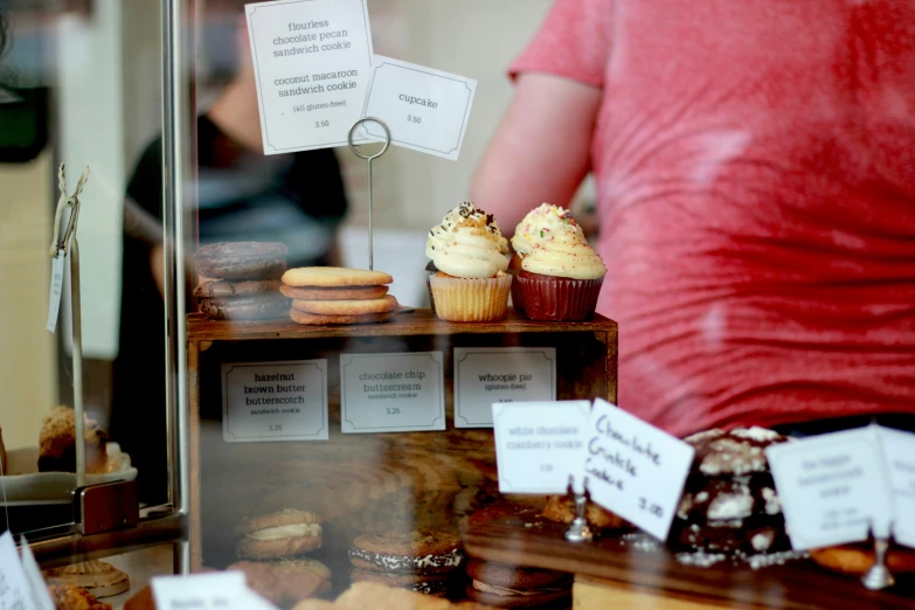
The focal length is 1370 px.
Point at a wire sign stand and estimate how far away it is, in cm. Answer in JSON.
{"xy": [369, 173], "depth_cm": 108.7}
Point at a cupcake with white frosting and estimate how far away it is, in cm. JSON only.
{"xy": [469, 267], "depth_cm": 105.5}
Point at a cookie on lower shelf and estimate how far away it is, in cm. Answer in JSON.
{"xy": [408, 559], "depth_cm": 105.7}
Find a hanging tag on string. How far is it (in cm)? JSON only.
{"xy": [55, 291], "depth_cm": 106.4}
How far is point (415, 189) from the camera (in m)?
1.094
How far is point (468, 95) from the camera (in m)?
1.077
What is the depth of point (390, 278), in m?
1.065
